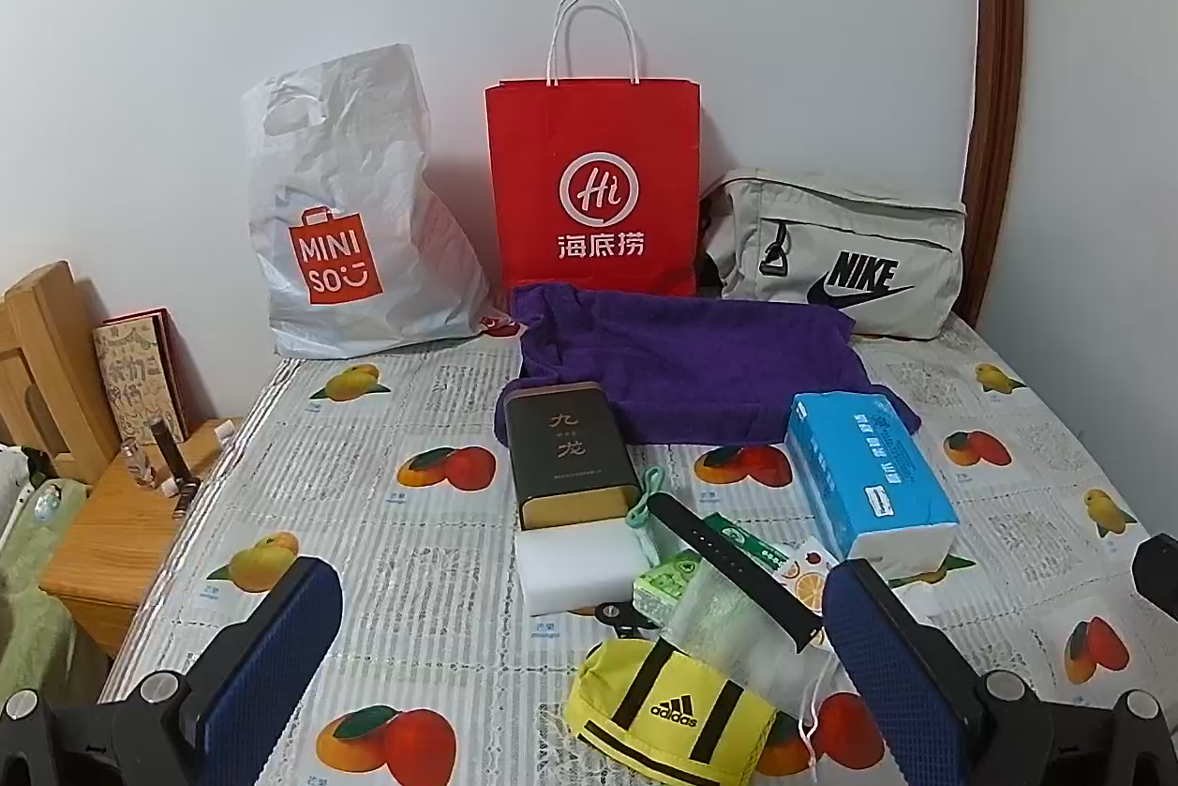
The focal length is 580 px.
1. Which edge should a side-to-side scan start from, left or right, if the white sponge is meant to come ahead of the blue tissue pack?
left
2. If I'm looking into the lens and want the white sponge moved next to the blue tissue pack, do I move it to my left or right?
left
